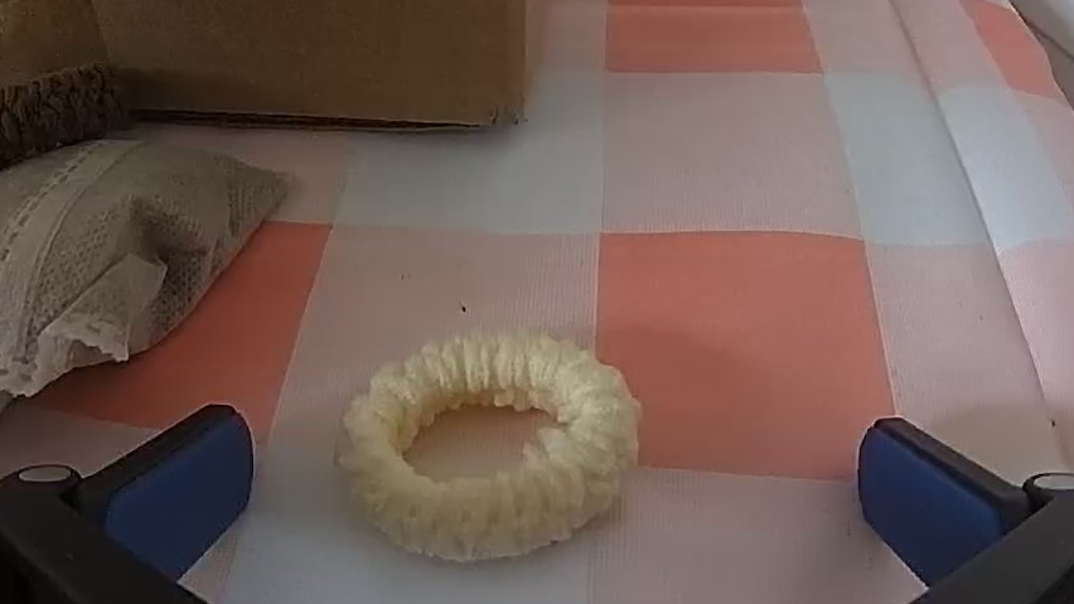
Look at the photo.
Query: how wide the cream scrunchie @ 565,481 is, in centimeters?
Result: I'd estimate 4.5 cm.
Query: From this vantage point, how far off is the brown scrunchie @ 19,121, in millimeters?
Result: I'd say 170 mm.
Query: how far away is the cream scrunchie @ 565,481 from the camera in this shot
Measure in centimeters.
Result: The cream scrunchie @ 565,481 sits about 13.4 cm away.
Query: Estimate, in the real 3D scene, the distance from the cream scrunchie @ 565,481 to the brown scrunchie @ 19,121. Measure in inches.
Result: It comes to 5.1 in.
